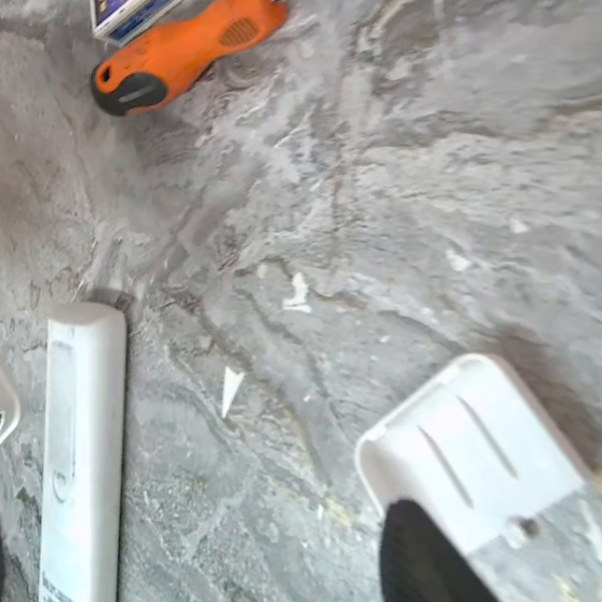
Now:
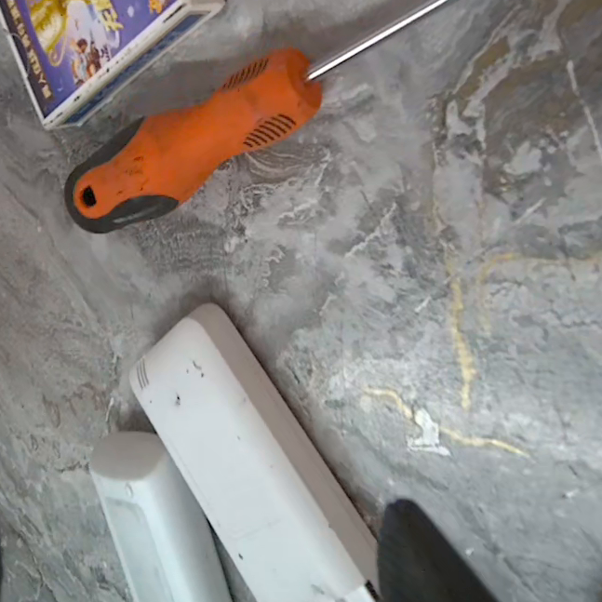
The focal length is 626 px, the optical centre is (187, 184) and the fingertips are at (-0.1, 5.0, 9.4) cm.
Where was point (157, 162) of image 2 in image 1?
[159, 47]
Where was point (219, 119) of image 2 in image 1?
[207, 18]
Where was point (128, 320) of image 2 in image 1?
[113, 208]
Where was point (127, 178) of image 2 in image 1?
[135, 56]
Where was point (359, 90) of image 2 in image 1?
[309, 19]
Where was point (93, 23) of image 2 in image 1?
out of view
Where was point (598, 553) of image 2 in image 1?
[393, 390]
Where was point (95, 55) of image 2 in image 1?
out of view
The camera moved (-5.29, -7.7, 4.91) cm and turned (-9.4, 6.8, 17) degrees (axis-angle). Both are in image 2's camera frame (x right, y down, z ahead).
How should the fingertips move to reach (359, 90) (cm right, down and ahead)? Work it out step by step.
Same point in image 1: (309, 19)
Lens distortion: small
Corrected for the turn = (309, 19) rotated by (9.4, -6.8, -17) degrees = (168, -112)
Parallax in y = -112 - 90 = -202 px
Pixels from centre = -112 - 184 = -296 px
Depth = (focal length * move down - pixels from centre * move ahead) / parallax = (626 * (-7.7) - (-296) * 4.91) / (-202) = (-4820.2 - (-1453.36)) / (-202) = -3366.84 / (-202) = 16.7 cm
Right of the camera = (x - centre x) * depth / focal length = (359 - 187) * 16.7 / 626 = 4.6 cm
Down from the camera = (y - centre y) * depth / focal length = (90 - 184) * 16.7 / 626 = -2.5 cm
From the fingertips = (right, down, depth) - fingertips = (4.6, -2.5, 16.7) - (-0.1, 5.0, 9.4) = (4.7, -7.5, 7.3) cm
Between the fingers? no
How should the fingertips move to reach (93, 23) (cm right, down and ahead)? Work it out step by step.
Same point in image 1: out of view, so can't triangulate
Depth ≈ 21.2 cm
Right of the camera ≈ -3.2 cm
Down from the camera ≈ -5.1 cm
From the fingertips = (right, down, depth) - fingertips = (-3.2, -5.1, 21.2) - (-0.1, 5.0, 9.4) = (-3.1, -10.1, 11.8) cm
Between the fingers? no
